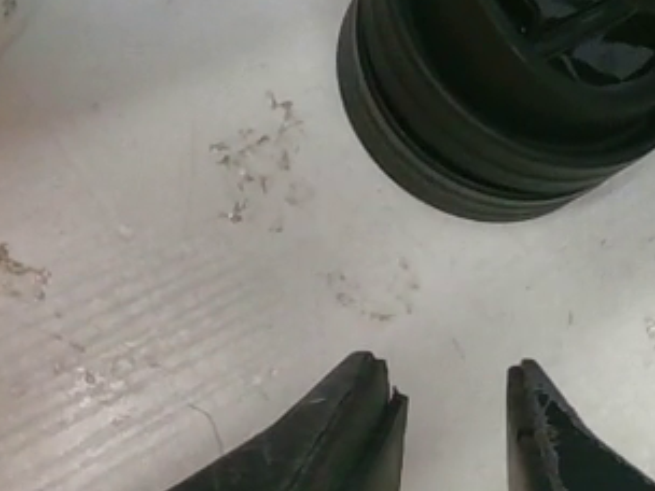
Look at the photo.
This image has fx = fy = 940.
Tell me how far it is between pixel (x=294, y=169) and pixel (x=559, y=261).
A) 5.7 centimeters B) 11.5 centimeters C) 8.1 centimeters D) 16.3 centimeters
C

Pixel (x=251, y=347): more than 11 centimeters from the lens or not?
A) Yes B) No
A

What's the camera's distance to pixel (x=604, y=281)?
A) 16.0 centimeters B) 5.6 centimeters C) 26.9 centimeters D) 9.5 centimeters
C

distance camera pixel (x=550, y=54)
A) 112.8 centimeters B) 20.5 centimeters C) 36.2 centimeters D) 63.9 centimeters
B

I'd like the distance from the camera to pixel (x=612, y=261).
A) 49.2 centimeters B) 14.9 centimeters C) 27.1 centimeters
C

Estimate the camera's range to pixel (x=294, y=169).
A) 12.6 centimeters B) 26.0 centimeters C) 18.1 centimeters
B

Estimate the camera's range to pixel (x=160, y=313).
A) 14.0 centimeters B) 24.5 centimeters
B

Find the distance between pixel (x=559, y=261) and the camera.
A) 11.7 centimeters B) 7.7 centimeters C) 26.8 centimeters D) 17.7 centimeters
C

